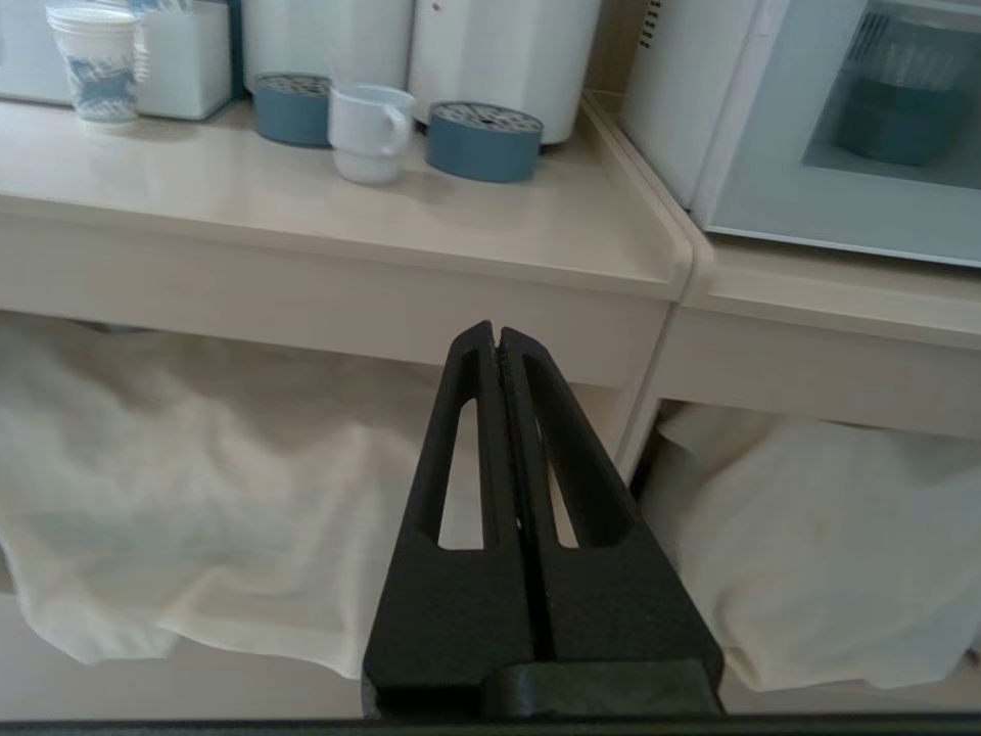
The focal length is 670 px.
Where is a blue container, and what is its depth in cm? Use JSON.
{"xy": [485, 139], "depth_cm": 64.5}
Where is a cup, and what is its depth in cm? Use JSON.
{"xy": [372, 124], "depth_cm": 56.9}
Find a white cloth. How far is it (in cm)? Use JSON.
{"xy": [190, 463], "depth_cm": 76.2}
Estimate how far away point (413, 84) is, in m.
0.776
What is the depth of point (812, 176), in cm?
56.1
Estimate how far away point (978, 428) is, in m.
0.574
